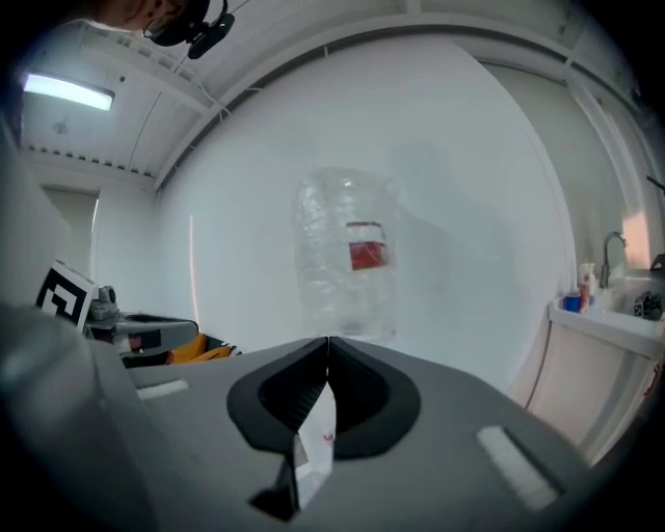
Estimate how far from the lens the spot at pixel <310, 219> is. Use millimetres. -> about 364 millimetres
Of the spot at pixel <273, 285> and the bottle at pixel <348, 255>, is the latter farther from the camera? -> no
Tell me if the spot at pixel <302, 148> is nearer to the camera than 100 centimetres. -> yes
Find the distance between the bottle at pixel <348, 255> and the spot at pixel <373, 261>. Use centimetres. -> about 5.6 centimetres
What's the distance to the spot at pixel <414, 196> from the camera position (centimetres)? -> about 53.5 centimetres
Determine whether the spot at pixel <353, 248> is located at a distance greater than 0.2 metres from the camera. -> yes
